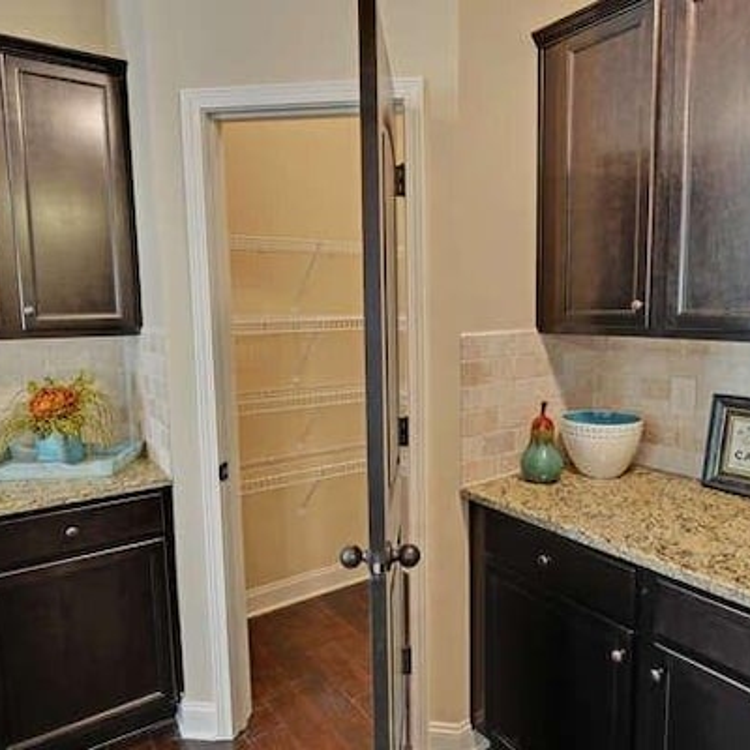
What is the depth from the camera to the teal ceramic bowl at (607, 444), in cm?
201.8
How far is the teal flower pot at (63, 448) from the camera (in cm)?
218.8
